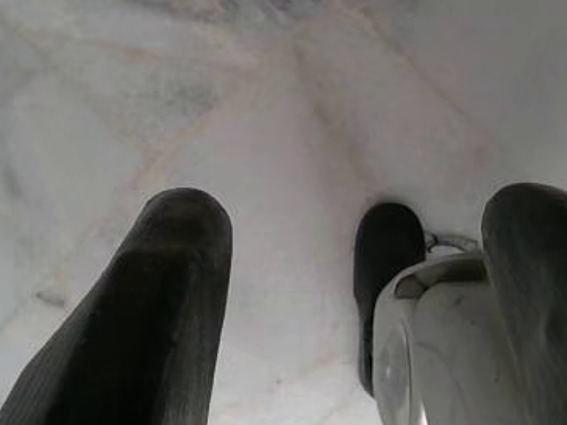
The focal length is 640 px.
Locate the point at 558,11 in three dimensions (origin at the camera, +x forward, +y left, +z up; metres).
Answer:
(0.606, -0.271, 0.198)

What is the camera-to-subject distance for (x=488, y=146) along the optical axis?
0.62 m

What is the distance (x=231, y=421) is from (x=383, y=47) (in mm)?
403

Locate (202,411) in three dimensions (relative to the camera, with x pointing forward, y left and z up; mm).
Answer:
(80, 10, -24)

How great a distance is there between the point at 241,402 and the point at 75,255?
0.22 m

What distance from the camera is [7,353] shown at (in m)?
0.67

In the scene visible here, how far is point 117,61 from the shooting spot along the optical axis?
2.108 ft

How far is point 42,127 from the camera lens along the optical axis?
653mm

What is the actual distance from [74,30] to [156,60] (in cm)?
9.0

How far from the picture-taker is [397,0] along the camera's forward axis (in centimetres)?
61.6

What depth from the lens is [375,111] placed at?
0.62 metres

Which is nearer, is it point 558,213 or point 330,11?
point 558,213

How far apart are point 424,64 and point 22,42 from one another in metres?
0.40

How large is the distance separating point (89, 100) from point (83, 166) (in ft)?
0.22

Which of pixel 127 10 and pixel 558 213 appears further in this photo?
pixel 127 10

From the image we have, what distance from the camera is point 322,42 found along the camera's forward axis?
62.4cm

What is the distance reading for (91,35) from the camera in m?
0.64

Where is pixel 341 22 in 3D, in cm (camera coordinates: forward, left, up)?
(62.2, -5.7, 18.8)

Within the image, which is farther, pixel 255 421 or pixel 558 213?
pixel 255 421

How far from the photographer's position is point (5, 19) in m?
0.65

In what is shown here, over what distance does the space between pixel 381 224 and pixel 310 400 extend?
192 millimetres
